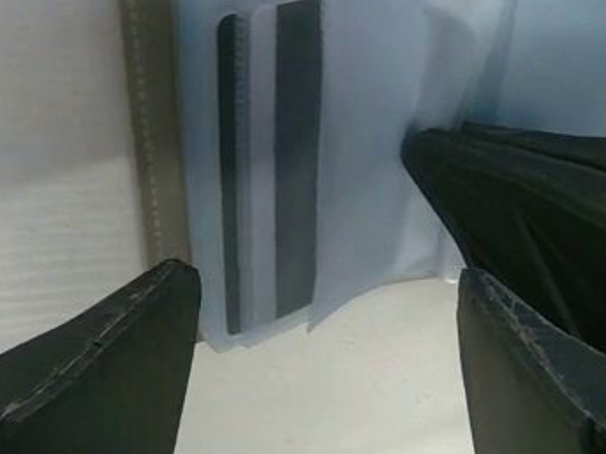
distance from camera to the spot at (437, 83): 19 centimetres
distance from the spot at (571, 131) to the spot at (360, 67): 6 centimetres
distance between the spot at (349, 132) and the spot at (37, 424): 13 centimetres
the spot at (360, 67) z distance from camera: 18 centimetres
